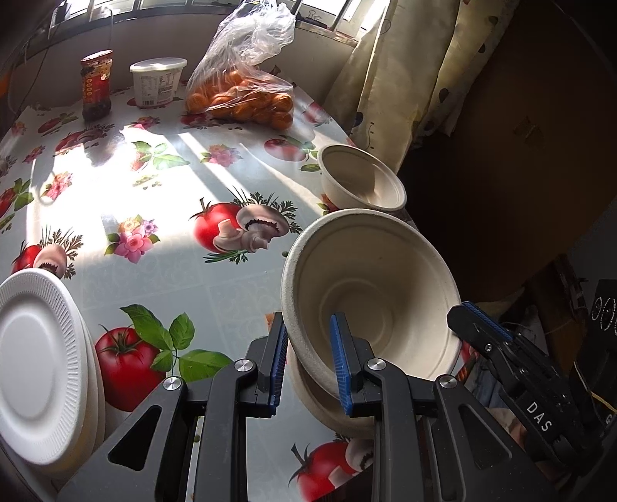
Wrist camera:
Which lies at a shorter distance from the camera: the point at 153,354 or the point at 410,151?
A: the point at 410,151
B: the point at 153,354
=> B
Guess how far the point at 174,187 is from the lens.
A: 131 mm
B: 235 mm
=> B
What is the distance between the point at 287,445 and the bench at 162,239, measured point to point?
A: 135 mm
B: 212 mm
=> B
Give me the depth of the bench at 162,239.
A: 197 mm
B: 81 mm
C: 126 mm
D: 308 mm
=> A
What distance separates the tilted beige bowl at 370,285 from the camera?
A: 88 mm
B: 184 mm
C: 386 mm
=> B
